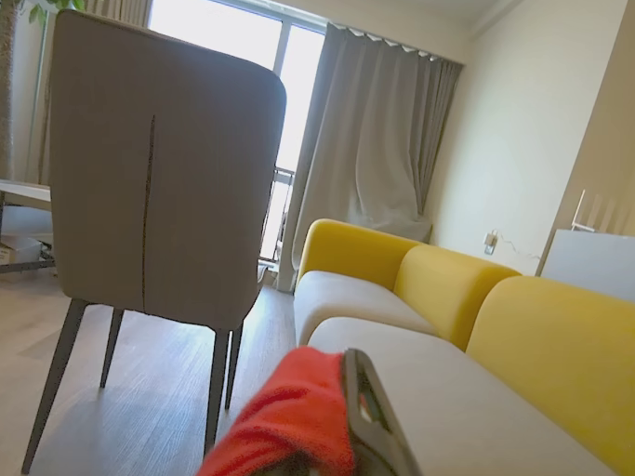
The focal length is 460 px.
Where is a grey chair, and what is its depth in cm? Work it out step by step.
Location: (158, 161)
Endpoints: (54, 243), (257, 257)
Size in pixels = √((257 − 54)² + (257 − 243)²) = 203 px
Actual size ≈ 38.5 cm
Depth = focal length × actual size ÷ size in pixels = 460 × 38.5 ÷ 203 = 87.2 cm
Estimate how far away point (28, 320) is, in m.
1.845
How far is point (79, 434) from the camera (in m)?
1.175
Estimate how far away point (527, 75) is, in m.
2.573
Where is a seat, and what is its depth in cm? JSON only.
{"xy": [493, 459], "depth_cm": 78.1}
